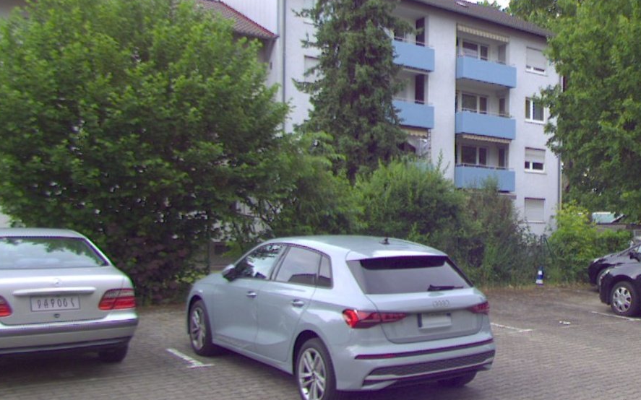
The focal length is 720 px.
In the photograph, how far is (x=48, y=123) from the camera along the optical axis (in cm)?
1141

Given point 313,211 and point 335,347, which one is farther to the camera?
point 313,211

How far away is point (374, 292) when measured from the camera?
601cm

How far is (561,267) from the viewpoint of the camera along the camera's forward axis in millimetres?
17992

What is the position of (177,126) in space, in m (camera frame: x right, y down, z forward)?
(-2.12, -1.07, 11.71)

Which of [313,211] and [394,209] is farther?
[394,209]

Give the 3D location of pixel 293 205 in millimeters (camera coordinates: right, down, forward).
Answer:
(-479, 114, 14324)

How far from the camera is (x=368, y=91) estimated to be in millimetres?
23169

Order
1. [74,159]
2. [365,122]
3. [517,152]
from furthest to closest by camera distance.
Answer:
[517,152] > [365,122] > [74,159]

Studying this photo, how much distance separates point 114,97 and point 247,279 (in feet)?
17.4

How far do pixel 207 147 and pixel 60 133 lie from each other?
91.5 inches

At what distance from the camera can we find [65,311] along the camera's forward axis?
23.6 ft

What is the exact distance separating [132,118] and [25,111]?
1.39 metres

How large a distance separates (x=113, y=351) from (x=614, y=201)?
17393mm

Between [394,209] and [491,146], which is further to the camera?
[491,146]

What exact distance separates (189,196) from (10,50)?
3.30 metres

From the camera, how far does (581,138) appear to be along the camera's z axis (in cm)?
2060

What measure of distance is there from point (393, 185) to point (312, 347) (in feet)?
33.0

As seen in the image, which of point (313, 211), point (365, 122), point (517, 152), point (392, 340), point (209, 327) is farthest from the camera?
point (517, 152)

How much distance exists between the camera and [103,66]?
11.9 m

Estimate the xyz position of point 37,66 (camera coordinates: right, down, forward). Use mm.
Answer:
(-4243, -1953, 12220)

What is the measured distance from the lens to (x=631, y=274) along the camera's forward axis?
39.8 feet

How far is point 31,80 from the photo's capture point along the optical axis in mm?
11421
